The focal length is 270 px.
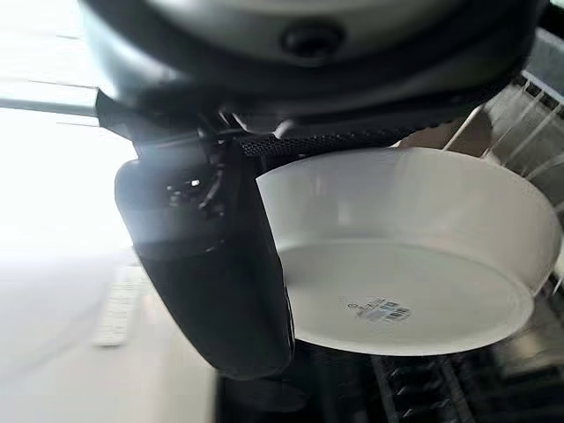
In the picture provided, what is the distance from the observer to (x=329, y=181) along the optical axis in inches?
4.01

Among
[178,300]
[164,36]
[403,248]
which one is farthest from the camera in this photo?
[403,248]

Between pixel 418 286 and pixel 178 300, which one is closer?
pixel 178 300

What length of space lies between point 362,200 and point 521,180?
2.77 inches

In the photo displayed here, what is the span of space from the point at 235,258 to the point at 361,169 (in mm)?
60

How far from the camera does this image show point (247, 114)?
0.182 feet

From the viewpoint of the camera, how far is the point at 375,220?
9.9 cm

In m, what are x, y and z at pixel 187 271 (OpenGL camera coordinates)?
(-0.022, -0.012, -0.062)

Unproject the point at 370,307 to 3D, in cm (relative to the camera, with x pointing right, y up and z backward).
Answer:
(5.1, -5.0, -15.2)

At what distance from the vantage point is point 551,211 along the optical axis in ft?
0.382

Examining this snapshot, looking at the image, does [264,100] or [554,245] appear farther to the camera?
[554,245]

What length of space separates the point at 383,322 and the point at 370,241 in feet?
0.305

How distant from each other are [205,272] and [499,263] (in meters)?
0.109

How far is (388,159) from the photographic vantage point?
0.317 ft

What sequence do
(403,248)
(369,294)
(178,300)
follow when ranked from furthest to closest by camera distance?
(369,294) > (403,248) > (178,300)

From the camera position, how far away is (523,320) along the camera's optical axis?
0.413 ft

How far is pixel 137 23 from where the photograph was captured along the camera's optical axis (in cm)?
4.0

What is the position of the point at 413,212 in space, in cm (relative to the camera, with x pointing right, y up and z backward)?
(4.9, 0.3, -9.9)

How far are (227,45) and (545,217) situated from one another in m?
0.144

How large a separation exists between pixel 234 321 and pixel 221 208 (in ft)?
0.110

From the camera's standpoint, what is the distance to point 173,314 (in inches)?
2.80

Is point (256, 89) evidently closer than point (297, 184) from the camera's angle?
Yes

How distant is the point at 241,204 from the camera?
0.062 metres
